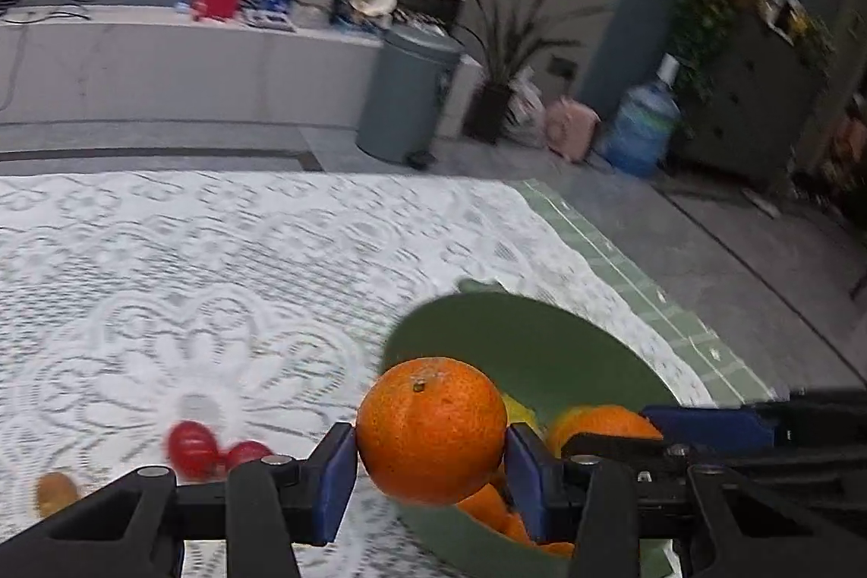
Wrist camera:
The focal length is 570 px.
[INFO] the orange @ (431, 420) depth: 6 in
[INFO] real distance the green plastic bowl @ (549, 358) to the orange @ (431, 420): 10 in
[INFO] depth reading for the green plastic bowl @ (549, 358): 15 in
